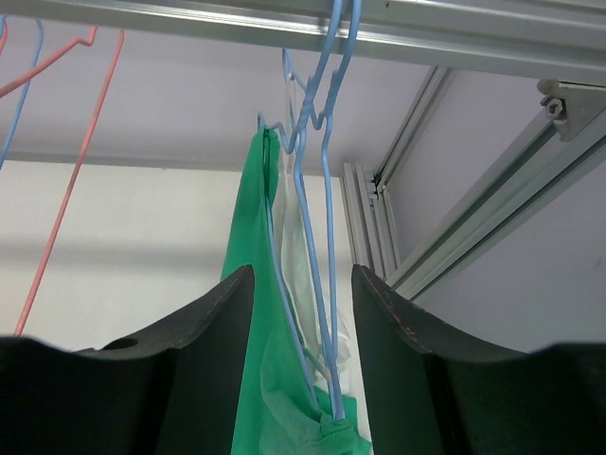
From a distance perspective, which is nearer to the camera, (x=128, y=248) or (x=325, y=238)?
(x=128, y=248)

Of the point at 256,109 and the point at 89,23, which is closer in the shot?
the point at 89,23

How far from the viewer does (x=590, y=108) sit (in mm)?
214

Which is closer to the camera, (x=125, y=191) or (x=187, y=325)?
(x=187, y=325)

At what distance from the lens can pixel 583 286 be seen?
1.034 ft

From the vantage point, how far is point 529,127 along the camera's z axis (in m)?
0.266

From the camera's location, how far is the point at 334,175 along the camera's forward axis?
775mm

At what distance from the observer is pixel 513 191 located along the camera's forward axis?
0.284 metres

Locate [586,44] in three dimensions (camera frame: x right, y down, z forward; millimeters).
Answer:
(143, -95, 186)

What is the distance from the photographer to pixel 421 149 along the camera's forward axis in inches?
26.25

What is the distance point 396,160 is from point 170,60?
45.2 centimetres

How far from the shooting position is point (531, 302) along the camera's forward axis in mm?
374

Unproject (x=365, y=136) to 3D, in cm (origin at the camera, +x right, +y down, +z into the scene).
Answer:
(11.8, -18.5, 71.7)

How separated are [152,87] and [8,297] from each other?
388mm

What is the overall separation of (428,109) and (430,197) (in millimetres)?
152

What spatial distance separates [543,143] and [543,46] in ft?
0.285

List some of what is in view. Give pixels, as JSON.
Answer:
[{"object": "blue hanger", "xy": [317, 190]}]

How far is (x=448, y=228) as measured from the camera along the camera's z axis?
37.1 centimetres
